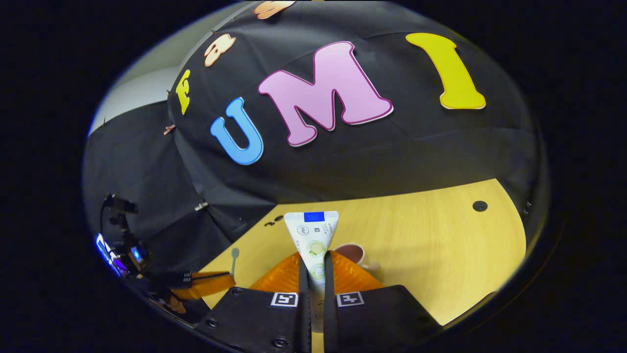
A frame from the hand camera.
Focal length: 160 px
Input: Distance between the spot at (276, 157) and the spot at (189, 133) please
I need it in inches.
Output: 25.0
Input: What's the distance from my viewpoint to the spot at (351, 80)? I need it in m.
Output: 0.325
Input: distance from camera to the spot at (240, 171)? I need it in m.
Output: 0.765
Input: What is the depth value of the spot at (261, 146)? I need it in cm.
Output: 59.3
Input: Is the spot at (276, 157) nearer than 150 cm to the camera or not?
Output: Yes.
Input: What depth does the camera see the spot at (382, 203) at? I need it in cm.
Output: 53.7
